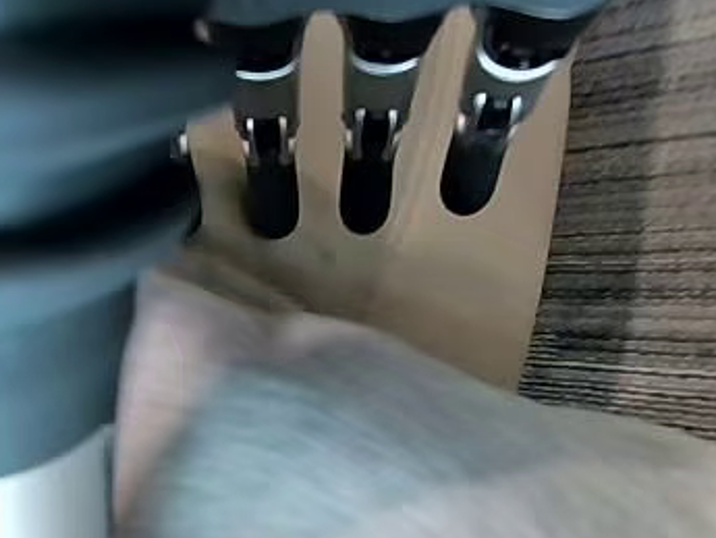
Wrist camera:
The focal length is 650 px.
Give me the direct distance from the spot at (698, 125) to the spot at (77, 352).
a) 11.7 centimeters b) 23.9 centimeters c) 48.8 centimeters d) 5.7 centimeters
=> c
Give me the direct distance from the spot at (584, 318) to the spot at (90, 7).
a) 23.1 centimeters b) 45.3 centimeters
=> b
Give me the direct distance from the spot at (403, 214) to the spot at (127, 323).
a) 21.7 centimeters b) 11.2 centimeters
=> b
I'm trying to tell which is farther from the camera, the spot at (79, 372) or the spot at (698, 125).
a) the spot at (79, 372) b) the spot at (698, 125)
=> b
